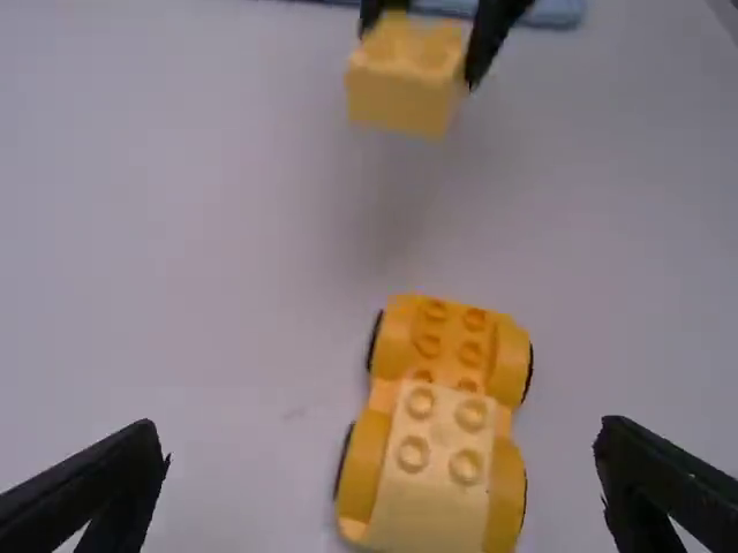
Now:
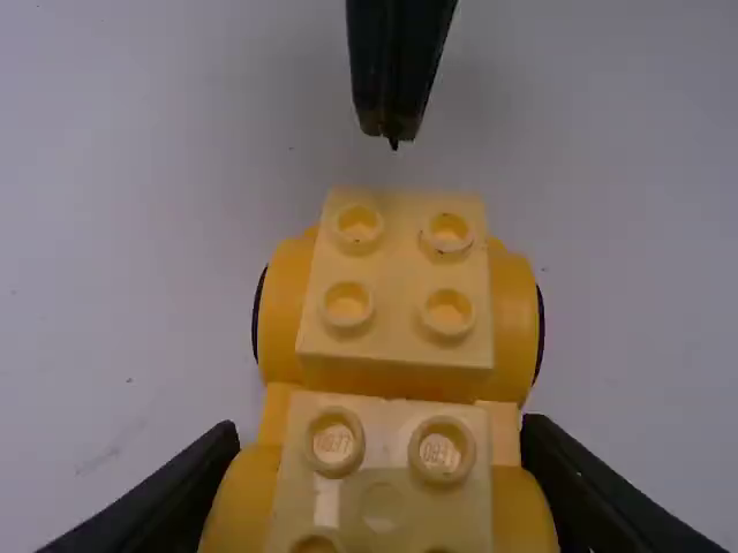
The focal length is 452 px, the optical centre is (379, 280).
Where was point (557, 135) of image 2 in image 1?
[579, 245]
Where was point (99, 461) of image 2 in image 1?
[295, 422]
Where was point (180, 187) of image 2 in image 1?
[332, 263]
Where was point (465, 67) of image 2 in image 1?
[517, 192]
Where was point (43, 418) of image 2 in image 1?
[261, 395]
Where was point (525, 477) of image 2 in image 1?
on the gripper
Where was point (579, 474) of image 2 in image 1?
on the gripper
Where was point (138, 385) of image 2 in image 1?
[314, 382]
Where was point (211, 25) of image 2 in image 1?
[346, 154]
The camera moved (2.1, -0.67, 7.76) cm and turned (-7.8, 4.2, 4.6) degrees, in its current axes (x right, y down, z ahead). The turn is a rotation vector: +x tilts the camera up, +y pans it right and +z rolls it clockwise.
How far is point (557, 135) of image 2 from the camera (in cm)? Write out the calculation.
In image 1: (579, 245)
Lens distortion: small
With the camera's turn undone = (579, 245) rotated by (7.8, -4.2, -4.6) degrees = (539, 169)
Parallax in y = 169 - 135 = 34 px
Pixels from centre = 169 - 280 = -111 px
Depth = (focal length * move down - pixels from centre * move ahead) / parallax = (452 * (-0.67) - (-111) * 7.76) / 34 = (-302.84 - (-861.36)) / 34 = 558.52 / 34 = 16.4 cm
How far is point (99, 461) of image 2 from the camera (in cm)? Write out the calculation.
In image 1: (295, 422)
Lens distortion: small
With the camera's turn undone = (295, 422) rotated by (7.8, -4.2, -4.6) degrees = (273, 366)
Parallax in x = 273 - 99 = 174 px
Pixels from centre = 273 - 379 = -106 px
Depth = (focal length * move right - pixels from centre * move ahead) / parallax = (452 * 2.1 - (-106) * 7.76) / 174 = (949.2 - (-822.56)) / 174 = 1771.76 / 174 = 10.2 cm
